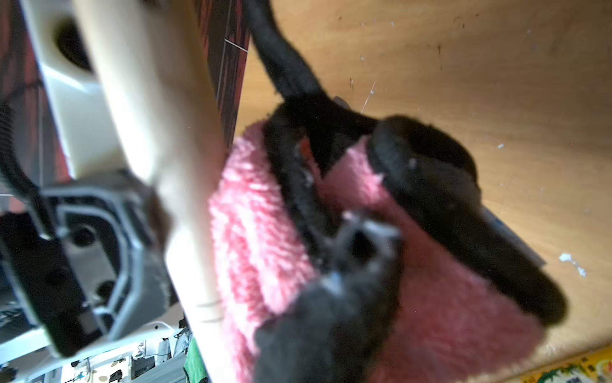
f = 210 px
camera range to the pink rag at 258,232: 5cm
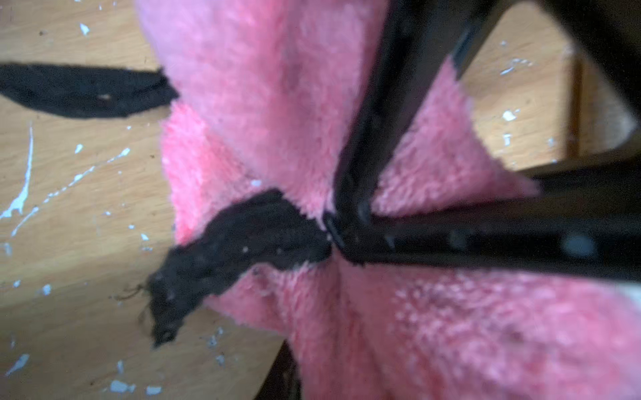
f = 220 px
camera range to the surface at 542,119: 12cm
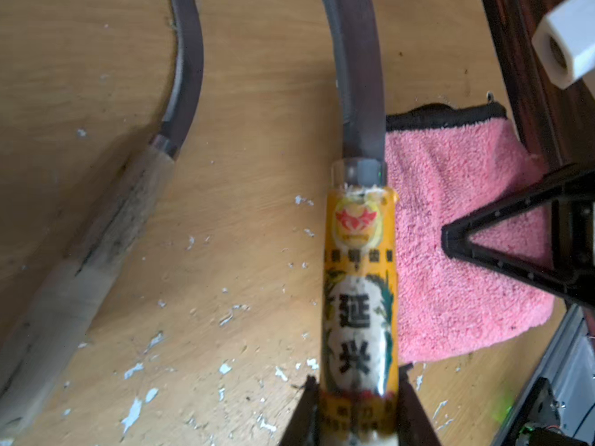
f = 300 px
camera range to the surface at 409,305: 16cm
